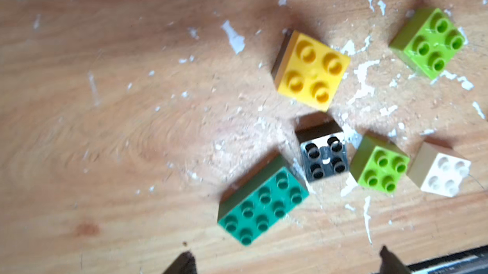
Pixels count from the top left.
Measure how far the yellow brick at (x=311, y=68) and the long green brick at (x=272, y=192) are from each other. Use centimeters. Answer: 9.2 cm
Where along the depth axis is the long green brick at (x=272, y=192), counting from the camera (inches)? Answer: 7.5 in
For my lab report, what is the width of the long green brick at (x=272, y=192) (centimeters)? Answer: 3.5 cm
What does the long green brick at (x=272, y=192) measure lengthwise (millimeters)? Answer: 63 mm
